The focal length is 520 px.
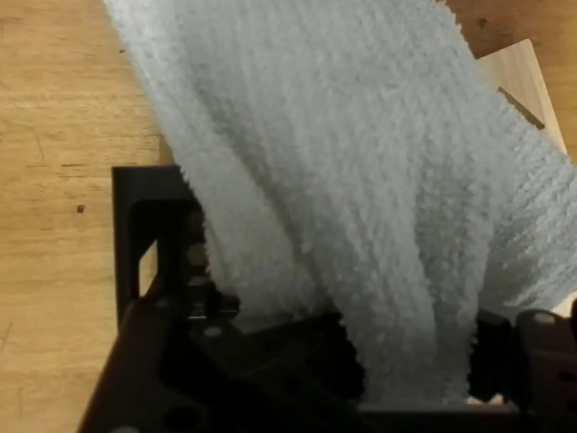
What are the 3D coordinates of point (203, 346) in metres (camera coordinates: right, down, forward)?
(-0.018, 0.027, 0.107)

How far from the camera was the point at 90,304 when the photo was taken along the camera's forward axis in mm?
290

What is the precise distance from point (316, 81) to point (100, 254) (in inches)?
8.01

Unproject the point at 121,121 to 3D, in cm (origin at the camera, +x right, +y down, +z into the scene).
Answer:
(-9.1, -5.1, 28.2)

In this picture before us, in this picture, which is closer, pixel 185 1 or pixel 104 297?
pixel 185 1

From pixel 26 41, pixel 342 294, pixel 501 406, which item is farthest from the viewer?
pixel 26 41

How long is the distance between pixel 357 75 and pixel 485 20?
215mm

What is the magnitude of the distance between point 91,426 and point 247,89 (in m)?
0.080

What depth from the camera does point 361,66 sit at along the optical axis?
128mm

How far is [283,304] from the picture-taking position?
4.98 inches

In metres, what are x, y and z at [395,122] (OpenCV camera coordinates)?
(0.026, -0.023, 0.127)

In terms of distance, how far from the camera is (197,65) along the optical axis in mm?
129

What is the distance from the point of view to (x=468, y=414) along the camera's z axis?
9.4 cm

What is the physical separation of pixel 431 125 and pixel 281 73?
0.127ft

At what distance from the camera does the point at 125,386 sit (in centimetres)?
9.4

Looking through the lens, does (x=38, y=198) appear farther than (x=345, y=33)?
Yes

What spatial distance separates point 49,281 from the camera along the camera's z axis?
0.286m

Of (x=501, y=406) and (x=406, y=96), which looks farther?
(x=406, y=96)

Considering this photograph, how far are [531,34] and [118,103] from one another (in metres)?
0.239

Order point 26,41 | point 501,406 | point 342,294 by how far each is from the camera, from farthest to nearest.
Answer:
point 26,41 > point 342,294 > point 501,406

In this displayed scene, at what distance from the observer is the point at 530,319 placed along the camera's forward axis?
0.399 feet

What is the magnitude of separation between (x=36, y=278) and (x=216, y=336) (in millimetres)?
211

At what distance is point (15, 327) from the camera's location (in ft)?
0.938
